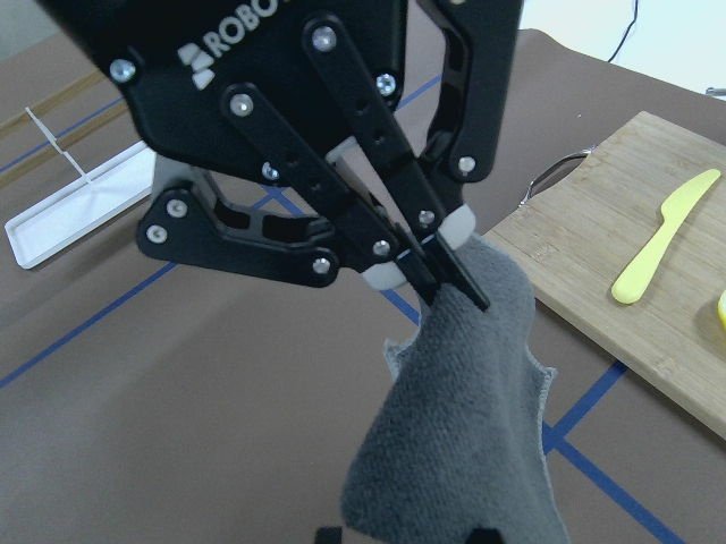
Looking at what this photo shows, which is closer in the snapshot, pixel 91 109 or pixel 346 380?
pixel 346 380

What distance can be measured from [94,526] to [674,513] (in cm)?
42.9

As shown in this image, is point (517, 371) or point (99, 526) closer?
point (517, 371)

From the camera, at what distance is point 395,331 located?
0.468m

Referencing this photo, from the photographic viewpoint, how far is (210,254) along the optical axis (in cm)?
16.1

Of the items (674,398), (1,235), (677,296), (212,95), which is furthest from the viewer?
(1,235)

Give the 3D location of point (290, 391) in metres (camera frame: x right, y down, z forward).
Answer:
(-0.064, 0.105, 0.455)

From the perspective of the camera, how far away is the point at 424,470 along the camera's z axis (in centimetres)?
14.2

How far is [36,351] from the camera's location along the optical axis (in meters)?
0.549

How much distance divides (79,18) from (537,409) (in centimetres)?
17.9

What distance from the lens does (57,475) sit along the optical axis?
1.498ft

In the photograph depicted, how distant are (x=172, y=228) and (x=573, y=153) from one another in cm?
49.0

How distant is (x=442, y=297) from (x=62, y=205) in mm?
676

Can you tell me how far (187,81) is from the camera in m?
0.130

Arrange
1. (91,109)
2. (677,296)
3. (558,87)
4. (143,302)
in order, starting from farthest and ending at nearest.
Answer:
(91,109) → (558,87) → (143,302) → (677,296)

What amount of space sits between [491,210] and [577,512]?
11.22 inches

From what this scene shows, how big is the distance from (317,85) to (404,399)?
3.62 inches

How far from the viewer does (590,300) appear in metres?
0.427

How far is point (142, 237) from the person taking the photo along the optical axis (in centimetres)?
15.5

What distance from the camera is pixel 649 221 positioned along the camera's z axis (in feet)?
1.509

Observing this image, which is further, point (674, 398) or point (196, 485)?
point (196, 485)

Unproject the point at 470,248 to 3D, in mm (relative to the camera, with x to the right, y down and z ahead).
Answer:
(40, -8, 196)

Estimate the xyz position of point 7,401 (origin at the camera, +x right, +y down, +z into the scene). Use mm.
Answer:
(-354, 131, 518)
